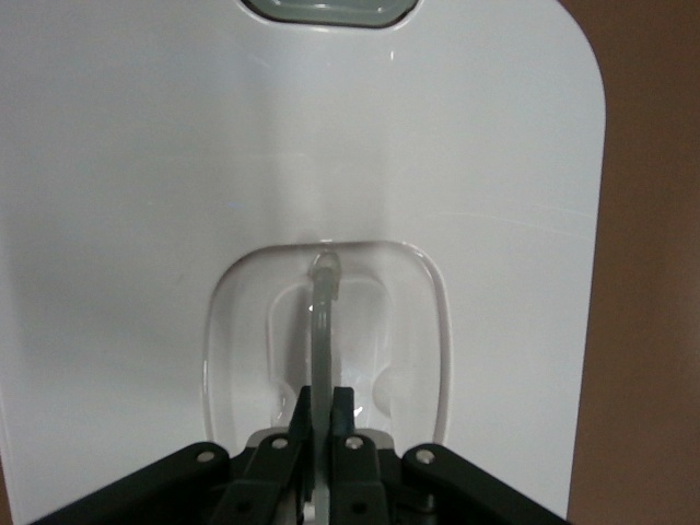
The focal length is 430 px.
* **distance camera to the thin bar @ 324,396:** 0.14 m
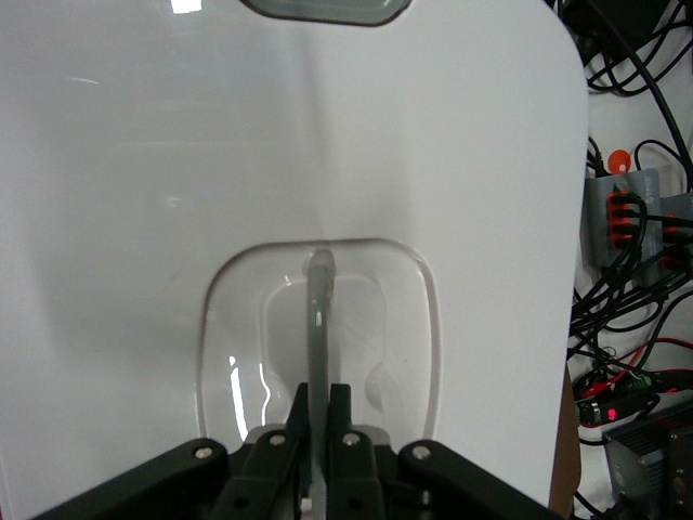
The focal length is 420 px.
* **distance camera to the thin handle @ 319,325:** 0.16 m
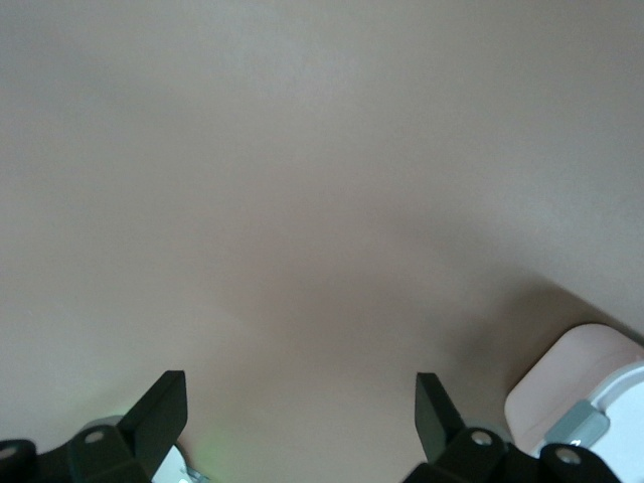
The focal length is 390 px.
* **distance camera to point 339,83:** 0.47 m
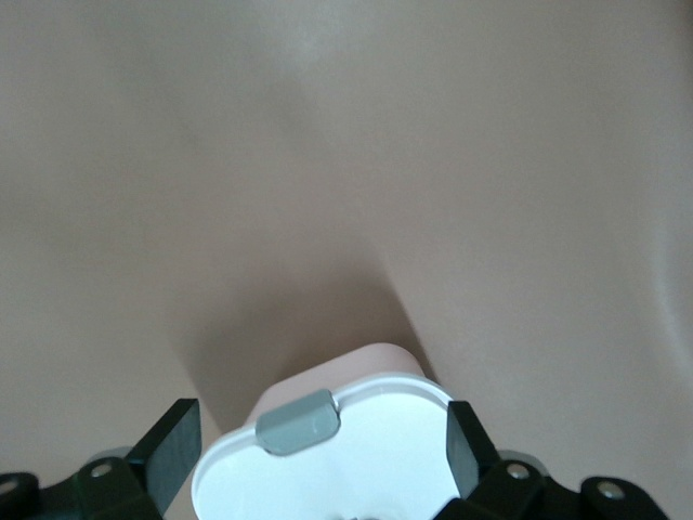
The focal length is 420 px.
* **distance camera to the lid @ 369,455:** 0.32 m
